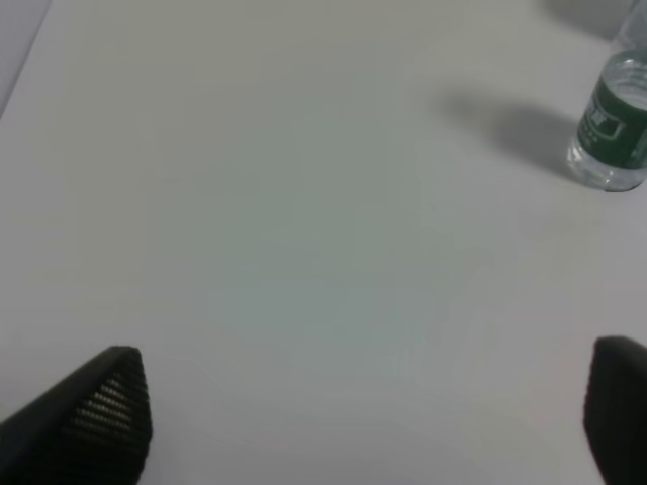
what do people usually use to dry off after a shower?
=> A towel
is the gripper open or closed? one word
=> Open
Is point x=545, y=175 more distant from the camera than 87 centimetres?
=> no
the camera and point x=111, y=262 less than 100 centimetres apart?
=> yes
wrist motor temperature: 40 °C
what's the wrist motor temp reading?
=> 40 °C
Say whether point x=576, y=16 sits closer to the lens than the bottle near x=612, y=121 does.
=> no
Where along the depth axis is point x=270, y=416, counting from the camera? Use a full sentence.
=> The range from the camera to point x=270, y=416 is 34.2 centimetres.
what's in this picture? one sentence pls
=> A mostly bare, pale surface with a clear, green-labelled bottle at the right edge and two dark gripper fingers at the bottom corners.
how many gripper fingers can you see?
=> There are two gripper fingers in view.
